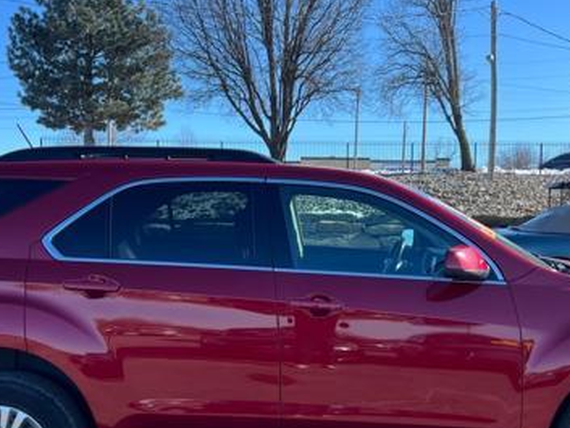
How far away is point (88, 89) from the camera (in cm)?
2794

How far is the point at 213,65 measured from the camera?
1127 inches

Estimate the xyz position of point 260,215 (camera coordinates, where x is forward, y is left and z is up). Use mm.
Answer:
(3842, 120, -11)

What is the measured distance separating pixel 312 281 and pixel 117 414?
1.15m

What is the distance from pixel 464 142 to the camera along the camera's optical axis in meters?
35.2

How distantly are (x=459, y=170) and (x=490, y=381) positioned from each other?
109ft

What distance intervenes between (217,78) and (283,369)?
26.1 m

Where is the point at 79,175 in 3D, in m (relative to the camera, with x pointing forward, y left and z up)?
(3.96, 1.04, 0.19)

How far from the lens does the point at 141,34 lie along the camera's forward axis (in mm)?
28504

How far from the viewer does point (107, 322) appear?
3.67m

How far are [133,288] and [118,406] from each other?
1.90 feet

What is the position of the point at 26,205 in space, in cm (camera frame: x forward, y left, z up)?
(391, 130, 4)

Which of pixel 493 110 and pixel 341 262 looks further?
pixel 493 110

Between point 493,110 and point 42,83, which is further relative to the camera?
point 493,110

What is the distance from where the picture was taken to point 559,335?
11.6 ft

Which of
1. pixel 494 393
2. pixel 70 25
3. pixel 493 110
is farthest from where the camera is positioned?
pixel 493 110

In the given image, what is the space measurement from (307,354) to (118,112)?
2544 cm

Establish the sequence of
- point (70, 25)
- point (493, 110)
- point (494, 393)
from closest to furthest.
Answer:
point (494, 393) < point (70, 25) < point (493, 110)

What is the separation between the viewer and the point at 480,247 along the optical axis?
3.72 metres

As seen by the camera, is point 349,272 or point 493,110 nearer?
point 349,272

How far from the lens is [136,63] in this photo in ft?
93.0

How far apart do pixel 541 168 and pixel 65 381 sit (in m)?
44.6

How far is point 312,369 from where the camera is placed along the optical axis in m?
3.58
